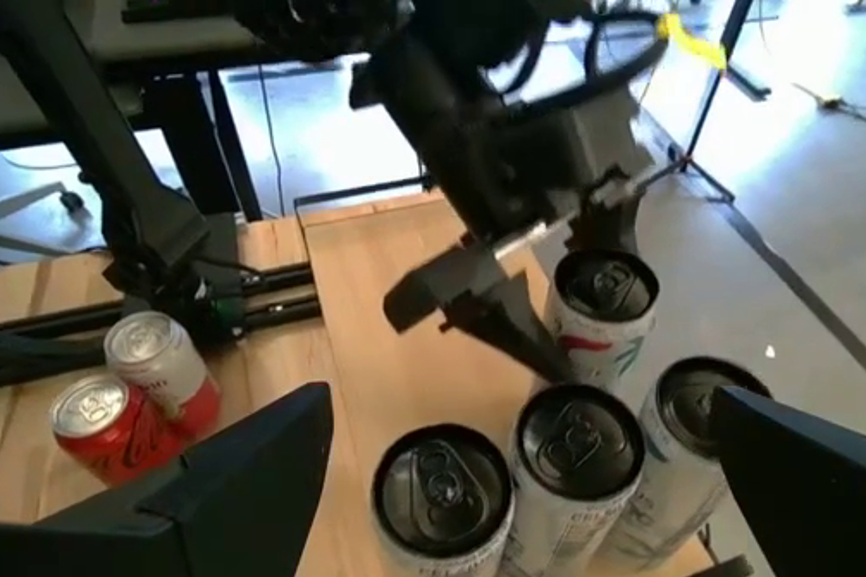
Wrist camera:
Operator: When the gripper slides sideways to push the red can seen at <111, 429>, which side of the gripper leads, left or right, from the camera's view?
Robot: left
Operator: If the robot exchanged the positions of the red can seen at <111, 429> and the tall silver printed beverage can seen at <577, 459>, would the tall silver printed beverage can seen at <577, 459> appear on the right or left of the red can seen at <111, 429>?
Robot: left
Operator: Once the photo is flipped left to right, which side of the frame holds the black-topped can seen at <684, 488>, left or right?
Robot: left
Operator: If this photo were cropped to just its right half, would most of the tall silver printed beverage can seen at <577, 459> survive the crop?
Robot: yes
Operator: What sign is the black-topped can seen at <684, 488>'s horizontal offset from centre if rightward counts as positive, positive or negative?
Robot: positive
